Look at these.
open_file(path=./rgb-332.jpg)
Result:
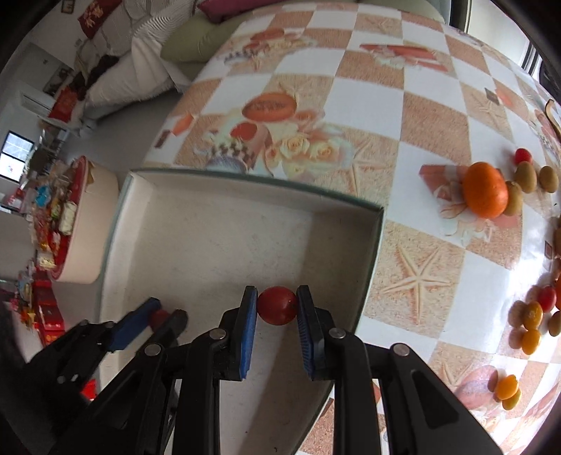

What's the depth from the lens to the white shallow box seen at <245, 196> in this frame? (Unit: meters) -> about 0.152 metres
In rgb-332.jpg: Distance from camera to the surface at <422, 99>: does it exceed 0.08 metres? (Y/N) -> Y
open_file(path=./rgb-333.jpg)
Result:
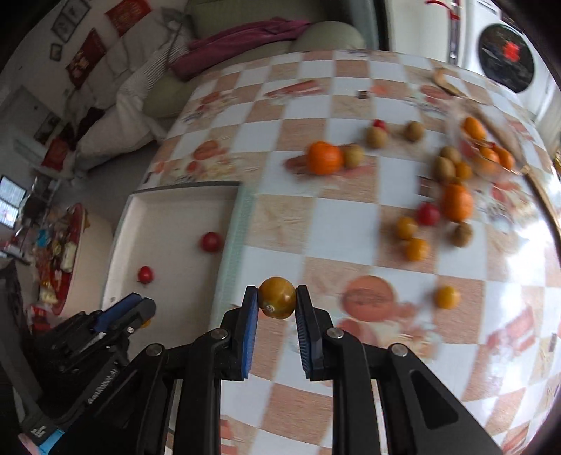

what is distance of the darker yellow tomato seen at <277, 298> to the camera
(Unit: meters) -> about 0.108 metres
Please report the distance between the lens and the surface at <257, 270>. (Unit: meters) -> about 0.216 metres
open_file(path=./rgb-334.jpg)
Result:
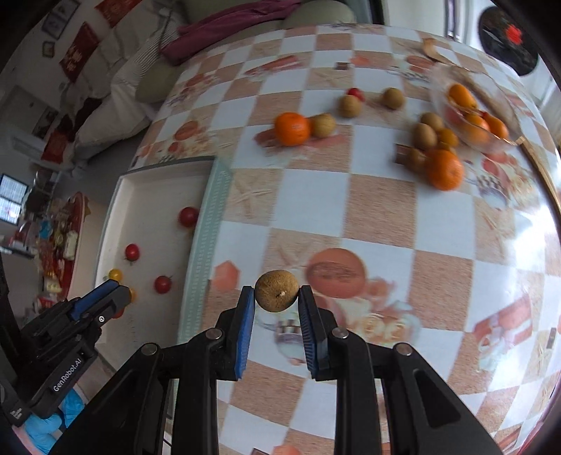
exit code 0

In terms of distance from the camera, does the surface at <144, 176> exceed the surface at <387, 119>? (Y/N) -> Y
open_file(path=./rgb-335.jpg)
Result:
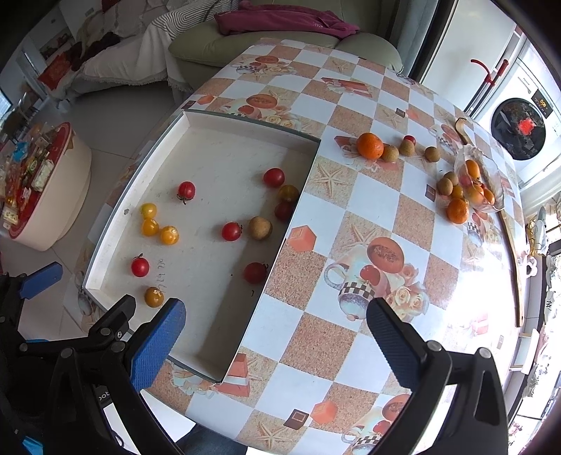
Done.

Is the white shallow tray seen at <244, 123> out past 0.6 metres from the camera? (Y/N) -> N
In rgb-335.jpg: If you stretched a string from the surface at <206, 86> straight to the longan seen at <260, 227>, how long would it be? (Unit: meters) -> about 0.331 metres
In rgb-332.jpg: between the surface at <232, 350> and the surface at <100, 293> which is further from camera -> the surface at <100, 293>
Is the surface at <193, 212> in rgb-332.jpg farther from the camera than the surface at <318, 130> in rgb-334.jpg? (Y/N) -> N
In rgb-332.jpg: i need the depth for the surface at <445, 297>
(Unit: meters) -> about 0.105 metres
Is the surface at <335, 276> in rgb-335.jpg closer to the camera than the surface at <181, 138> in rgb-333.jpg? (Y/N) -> Y
